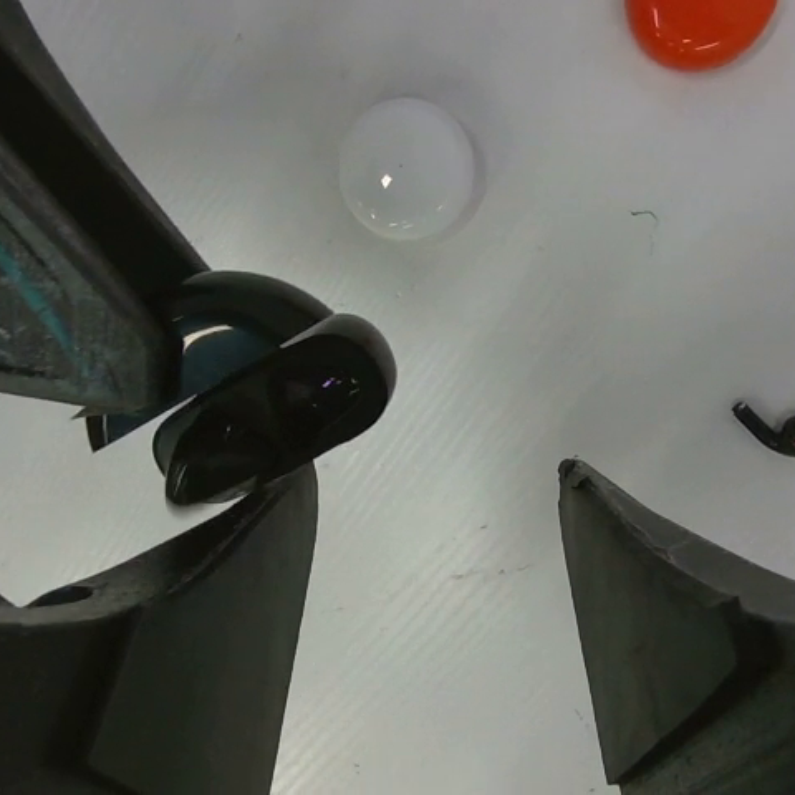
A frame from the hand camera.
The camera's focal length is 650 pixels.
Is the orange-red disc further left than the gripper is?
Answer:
No.
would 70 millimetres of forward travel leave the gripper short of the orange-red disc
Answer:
Yes.
